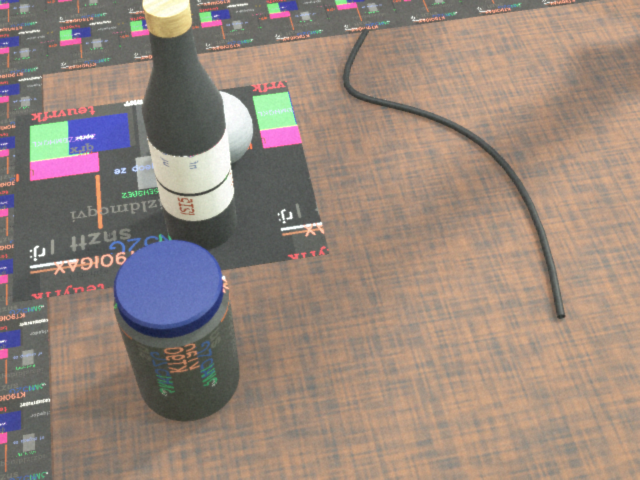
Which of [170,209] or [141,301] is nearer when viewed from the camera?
[141,301]

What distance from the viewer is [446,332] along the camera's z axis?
0.713 m

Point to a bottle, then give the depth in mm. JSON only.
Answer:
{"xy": [186, 132], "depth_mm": 651}

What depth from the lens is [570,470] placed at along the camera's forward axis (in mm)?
643

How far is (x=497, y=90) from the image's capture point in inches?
34.68

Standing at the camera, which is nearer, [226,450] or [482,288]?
[226,450]

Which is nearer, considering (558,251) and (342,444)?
(342,444)

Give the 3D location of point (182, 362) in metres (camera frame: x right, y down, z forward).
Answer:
(-0.090, 0.080, 0.595)

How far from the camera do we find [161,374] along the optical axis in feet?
1.990

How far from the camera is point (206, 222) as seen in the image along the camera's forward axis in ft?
2.407

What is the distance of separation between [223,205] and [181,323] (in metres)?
0.184

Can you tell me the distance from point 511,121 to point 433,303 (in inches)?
8.80

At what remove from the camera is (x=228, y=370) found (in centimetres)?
64.2

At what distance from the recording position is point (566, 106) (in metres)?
0.868

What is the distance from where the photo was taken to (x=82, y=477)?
0.640 metres

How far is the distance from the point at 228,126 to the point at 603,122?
354mm

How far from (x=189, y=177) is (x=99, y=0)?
1912 millimetres

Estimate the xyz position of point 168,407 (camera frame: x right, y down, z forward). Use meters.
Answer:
(-0.107, 0.119, 0.645)
